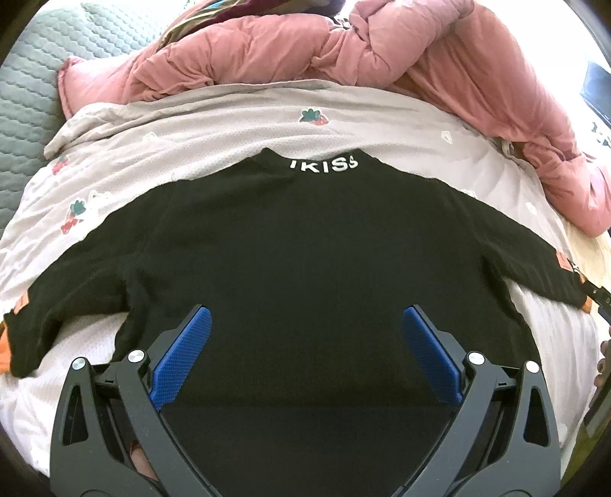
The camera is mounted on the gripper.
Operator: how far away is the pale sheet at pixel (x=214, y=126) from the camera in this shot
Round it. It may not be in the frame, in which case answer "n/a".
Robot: 35 centimeters
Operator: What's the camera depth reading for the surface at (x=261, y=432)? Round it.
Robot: 11 centimeters
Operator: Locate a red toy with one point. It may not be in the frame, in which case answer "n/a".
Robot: n/a
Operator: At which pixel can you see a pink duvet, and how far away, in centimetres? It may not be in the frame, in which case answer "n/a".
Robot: (x=267, y=46), 35 centimeters
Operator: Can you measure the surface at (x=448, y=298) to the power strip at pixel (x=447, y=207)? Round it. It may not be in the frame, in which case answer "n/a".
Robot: n/a
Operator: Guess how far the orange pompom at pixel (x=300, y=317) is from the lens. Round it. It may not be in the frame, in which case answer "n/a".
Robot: n/a
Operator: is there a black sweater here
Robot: Yes
